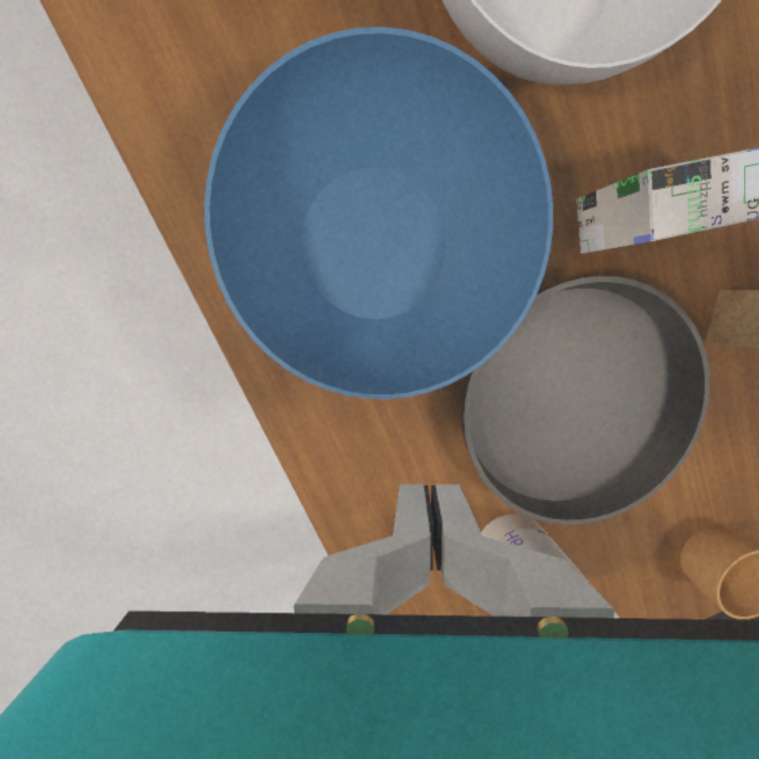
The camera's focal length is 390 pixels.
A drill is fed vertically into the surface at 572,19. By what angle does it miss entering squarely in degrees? 0
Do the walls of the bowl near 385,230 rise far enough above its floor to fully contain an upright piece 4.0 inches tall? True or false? false
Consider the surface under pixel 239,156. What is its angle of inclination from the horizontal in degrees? 73
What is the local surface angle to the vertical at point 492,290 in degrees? 30
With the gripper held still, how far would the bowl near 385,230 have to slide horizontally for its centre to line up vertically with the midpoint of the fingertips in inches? 3.5
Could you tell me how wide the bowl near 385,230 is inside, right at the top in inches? 4.8
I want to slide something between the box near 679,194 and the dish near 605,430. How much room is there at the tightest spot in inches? 0.5
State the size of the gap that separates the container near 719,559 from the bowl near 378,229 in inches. 7.7
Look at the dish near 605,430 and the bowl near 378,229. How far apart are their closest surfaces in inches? 0.5
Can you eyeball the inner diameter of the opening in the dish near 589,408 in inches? 4.9
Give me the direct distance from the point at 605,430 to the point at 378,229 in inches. 6.4
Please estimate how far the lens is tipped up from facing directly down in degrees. 13
